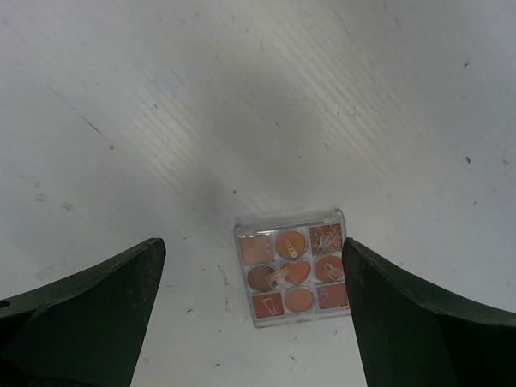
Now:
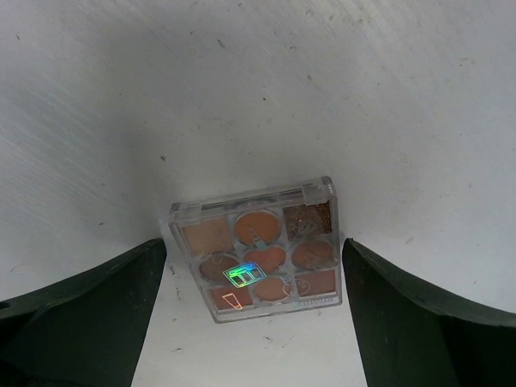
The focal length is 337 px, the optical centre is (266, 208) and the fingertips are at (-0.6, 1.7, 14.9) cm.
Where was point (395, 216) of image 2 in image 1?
[388, 242]
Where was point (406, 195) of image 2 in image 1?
[394, 226]
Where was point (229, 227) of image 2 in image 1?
[272, 242]
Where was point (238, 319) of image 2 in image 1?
[272, 325]
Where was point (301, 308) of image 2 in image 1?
[321, 317]
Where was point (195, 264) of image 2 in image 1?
[245, 273]
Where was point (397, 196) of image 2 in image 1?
[387, 226]
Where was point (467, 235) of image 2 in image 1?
[444, 261]
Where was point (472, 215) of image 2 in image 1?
[444, 244]
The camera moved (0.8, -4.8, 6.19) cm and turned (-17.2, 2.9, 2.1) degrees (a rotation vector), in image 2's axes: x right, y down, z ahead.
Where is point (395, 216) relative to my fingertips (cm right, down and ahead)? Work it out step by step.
Match in image 1: (388, 242)
Lens distortion: small
Corrected for the turn = (388, 242) rotated by (17.2, -2.9, -2.1) degrees = (370, 136)
Parallax in y = 136 − 216 = -80 px
Pixels from centre = 136 − 208 = -72 px
Depth = (focal length × move down − pixels from centre × move ahead) / parallax = (337 × (-4.8) − (-72) × 6.19) / (-80) = (-1617.6 − (-445.68)) / (-80) = -1171.92 / (-80) = 14.6 cm
Right of the camera = (x − centre x) × depth / focal length = (395 − 266) × 14.6 / 337 = 5.6 cm
Down from the camera = (y − centre y) × depth / focal length = (216 − 208) × 14.6 / 337 = 0.3 cm
Offset = (right, down, depth) − fingertips = (5.6, 0.3, 14.6) − (-0.6, 1.7, 14.9) = (6.2, -1.4, -0.3) cm
Between the fingers? no
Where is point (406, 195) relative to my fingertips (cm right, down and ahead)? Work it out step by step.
Match in image 1: (394, 226)
Lens distortion: small
Corrected for the turn = (394, 226) rotated by (17.2, -2.9, -2.1) degrees = (377, 119)
Parallax in y = 119 − 195 = -76 px
Pixels from centre = 119 − 208 = -89 px
Depth = (focal length × move down − pixels from centre × move ahead) / parallax = (337 × (-4.8) − (-89) × 6.19) / (-76) = (-1617.6 − (-550.91)) / (-76) = -1066.69 / (-76) = 14.0 cm
Right of the camera = (x − centre x) × depth / focal length = (406 − 266) × 14.0 / 337 = 5.8 cm
Down from the camera = (y − centre y) × depth / focal length = (195 − 208) × 14.0 / 337 = -0.5 cm
Offset = (right, down, depth) − fingertips = (5.8, -0.5, 14.0) − (-0.6, 1.7, 14.9) = (6.4, -2.2, -0.9) cm
Between the fingers? no
